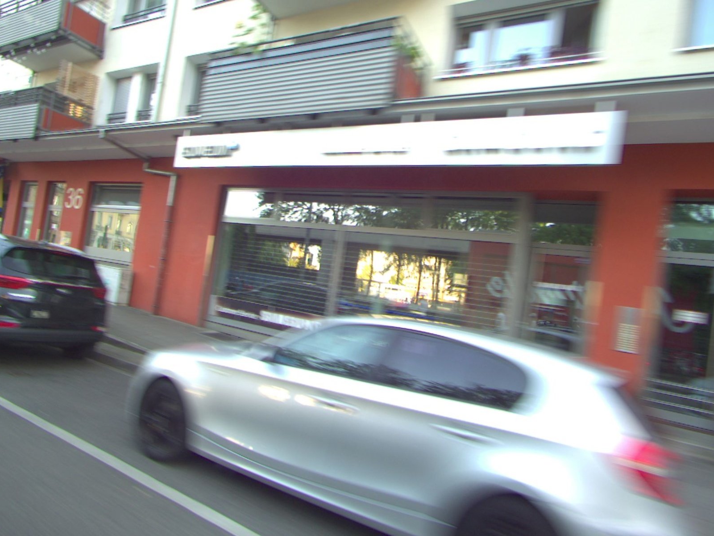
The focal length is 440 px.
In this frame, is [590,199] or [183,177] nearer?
[590,199]

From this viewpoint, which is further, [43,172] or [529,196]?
[43,172]

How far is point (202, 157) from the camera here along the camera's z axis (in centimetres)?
837

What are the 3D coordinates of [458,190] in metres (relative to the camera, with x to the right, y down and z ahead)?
(1.66, -1.23, 7.35)

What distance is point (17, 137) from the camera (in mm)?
11472

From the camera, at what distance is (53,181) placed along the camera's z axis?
13110 millimetres

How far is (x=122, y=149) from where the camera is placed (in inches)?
405

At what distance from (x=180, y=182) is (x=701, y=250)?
1002 cm

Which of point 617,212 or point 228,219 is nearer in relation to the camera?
point 617,212

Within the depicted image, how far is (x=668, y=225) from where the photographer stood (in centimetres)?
632

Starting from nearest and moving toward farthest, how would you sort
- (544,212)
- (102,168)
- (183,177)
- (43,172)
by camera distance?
(544,212)
(183,177)
(102,168)
(43,172)

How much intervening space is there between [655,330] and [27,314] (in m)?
8.14

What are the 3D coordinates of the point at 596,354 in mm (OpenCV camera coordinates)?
(3288, 1149, 6181)

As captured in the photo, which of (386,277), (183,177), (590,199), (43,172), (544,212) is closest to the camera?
(590,199)

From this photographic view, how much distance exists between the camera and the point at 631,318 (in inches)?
237

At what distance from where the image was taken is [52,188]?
44.0ft

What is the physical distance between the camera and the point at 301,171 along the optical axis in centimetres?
875

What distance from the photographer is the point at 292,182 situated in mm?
8826

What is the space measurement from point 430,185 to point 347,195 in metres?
1.66

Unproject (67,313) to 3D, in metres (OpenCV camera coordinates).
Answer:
(-3.80, 0.58, 5.61)

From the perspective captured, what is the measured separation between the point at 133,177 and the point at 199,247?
3.25 metres

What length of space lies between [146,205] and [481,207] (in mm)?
8080

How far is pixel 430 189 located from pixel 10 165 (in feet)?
48.4
